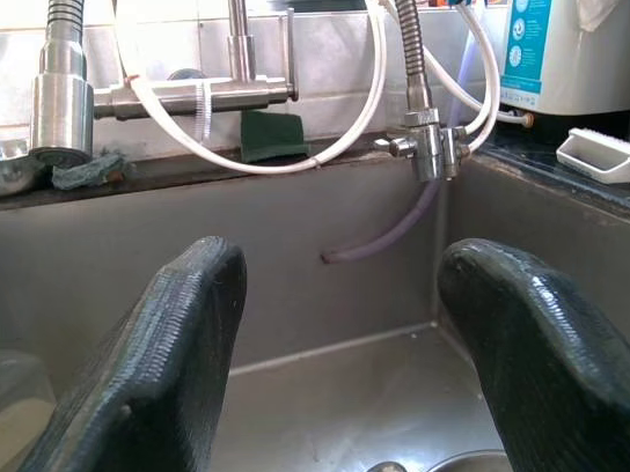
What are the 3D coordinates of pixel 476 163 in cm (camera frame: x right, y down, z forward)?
(15.0, -6.8, 43.4)

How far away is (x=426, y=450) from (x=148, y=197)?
1.080 ft

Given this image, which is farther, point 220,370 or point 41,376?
point 41,376

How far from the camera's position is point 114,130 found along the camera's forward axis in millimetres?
421

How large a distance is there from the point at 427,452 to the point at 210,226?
0.919 feet

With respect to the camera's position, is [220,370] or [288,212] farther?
[288,212]

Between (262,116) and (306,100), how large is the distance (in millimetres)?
48

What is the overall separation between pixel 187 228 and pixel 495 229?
0.280m

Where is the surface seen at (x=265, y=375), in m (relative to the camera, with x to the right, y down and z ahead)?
(-0.053, 0.149, 0.503)

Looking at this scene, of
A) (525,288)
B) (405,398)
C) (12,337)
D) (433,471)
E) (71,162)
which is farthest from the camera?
(405,398)

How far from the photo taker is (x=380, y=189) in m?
0.468

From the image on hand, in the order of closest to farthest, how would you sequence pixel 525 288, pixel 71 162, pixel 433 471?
pixel 525 288 → pixel 71 162 → pixel 433 471

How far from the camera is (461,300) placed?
0.315ft

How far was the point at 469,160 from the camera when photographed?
1.452 ft

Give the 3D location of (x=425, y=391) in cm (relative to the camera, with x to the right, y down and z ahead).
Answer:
(11.2, 15.8, 47.7)

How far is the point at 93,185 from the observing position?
0.394 meters

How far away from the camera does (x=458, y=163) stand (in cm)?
35.6

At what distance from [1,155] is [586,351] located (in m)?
0.454

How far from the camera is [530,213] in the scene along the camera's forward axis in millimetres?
377

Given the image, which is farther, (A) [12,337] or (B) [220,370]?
(A) [12,337]

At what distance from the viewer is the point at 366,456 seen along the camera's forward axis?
1.364 feet

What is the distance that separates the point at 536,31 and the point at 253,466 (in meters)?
0.464

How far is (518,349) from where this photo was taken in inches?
2.90
